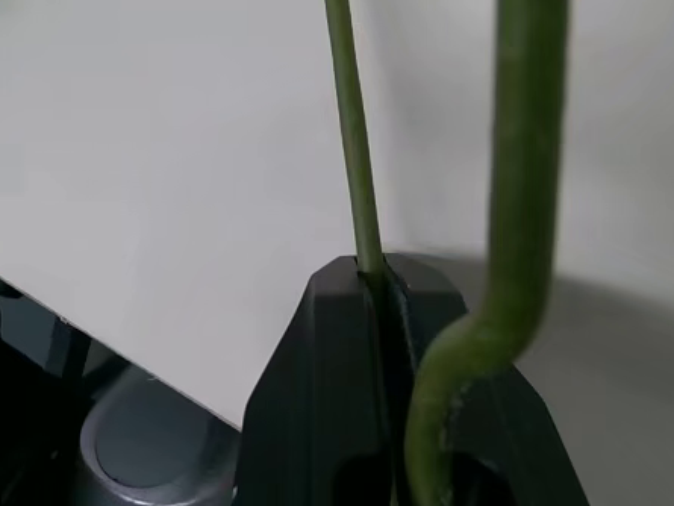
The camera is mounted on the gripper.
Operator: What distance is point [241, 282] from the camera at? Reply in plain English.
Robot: The distance from the camera to point [241, 282] is 12.2 cm.
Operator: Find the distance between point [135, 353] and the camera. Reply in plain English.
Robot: Point [135, 353] is at a depth of 13.7 cm.
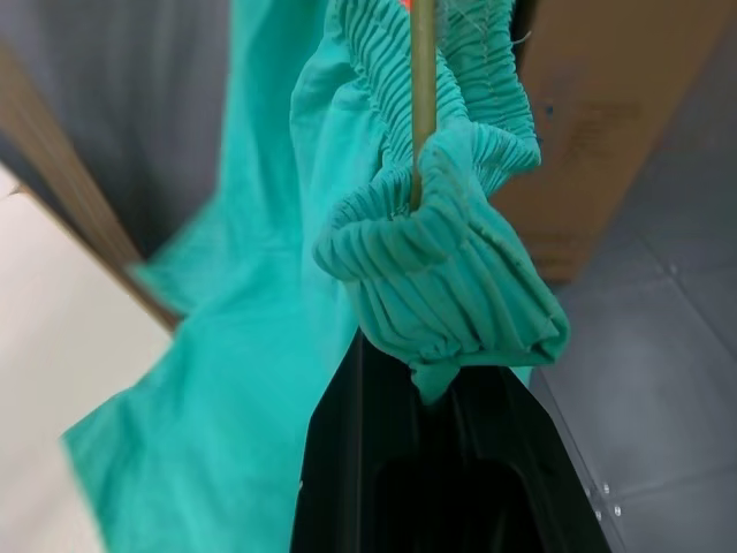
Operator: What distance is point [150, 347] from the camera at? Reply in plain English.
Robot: The distance from the camera to point [150, 347] is 30.3 cm.
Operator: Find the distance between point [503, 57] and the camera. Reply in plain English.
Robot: Point [503, 57] is at a depth of 10.2 cm.
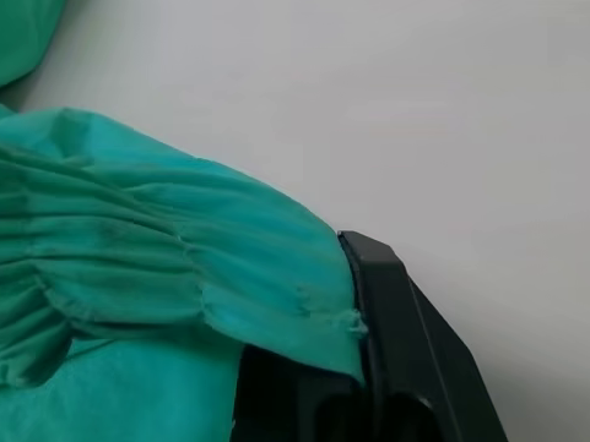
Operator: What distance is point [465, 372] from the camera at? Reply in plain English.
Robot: The distance from the camera to point [465, 372] is 6.3 cm.
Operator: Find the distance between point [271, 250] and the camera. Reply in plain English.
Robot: Point [271, 250] is at a depth of 7.6 cm.
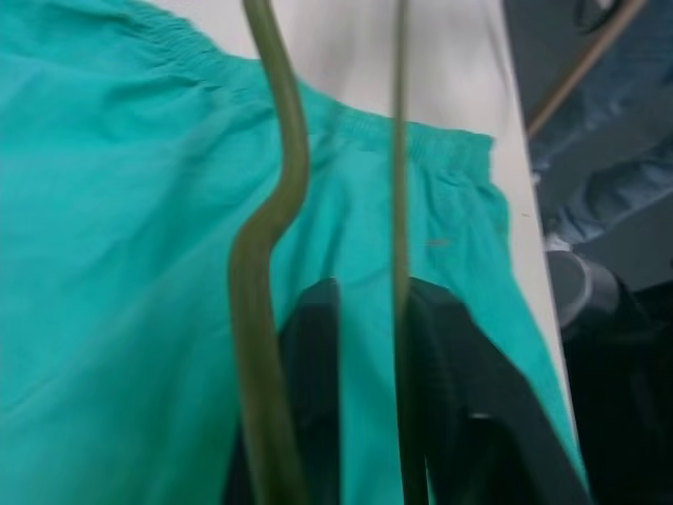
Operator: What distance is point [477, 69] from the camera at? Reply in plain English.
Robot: The distance from the camera to point [477, 69] is 32.1 cm.
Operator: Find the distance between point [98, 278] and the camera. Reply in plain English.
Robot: Point [98, 278] is at a depth of 15.6 cm.
